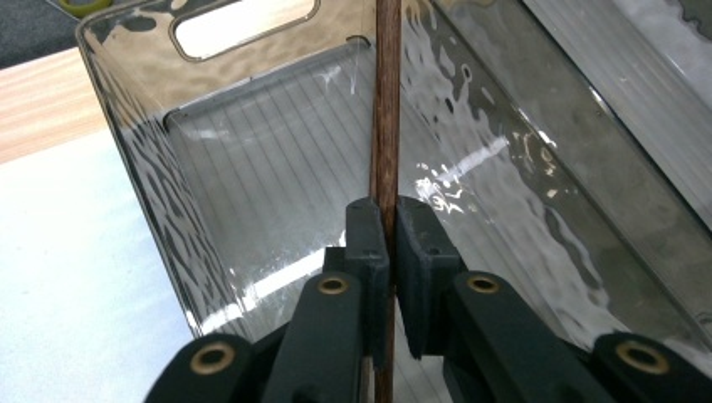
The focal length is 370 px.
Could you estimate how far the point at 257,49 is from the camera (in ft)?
0.742

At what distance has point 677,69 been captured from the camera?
257 mm

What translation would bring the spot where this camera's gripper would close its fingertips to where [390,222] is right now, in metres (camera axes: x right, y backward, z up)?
(-0.001, 0.018, 0.002)

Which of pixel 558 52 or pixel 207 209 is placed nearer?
pixel 558 52

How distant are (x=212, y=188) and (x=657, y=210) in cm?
22.1

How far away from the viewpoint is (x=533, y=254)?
0.192 metres

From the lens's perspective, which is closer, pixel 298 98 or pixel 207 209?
pixel 207 209

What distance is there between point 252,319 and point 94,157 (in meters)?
0.142

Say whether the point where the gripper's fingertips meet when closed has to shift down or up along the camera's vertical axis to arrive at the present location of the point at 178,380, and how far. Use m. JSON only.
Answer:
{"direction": "down", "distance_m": 0.018}

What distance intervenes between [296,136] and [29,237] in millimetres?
161

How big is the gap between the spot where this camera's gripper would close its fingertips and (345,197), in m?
0.104

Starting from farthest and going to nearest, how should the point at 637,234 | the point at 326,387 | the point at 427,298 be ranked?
1. the point at 637,234
2. the point at 427,298
3. the point at 326,387

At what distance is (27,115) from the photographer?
0.816 feet

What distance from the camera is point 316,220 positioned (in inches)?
8.26

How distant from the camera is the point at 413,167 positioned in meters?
0.223

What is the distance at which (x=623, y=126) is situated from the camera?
15.4 cm

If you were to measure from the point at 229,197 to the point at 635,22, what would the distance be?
31.7 centimetres

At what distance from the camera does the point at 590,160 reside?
0.174 metres

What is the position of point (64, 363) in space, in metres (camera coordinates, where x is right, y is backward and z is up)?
(-0.147, -0.183, -0.082)

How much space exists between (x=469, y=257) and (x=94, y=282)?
0.206m

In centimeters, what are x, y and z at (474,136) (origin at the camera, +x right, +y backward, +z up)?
(6.3, -19.3, 3.4)

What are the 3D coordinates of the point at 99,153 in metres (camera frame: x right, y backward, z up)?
(-0.157, -0.222, 0.030)

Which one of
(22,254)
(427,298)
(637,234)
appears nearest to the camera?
(427,298)

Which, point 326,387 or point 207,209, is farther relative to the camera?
point 207,209

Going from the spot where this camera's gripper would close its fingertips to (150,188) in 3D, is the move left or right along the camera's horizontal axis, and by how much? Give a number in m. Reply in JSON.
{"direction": "left", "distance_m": 0.093}

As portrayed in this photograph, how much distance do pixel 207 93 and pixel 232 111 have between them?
21mm

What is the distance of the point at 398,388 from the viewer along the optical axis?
182 mm
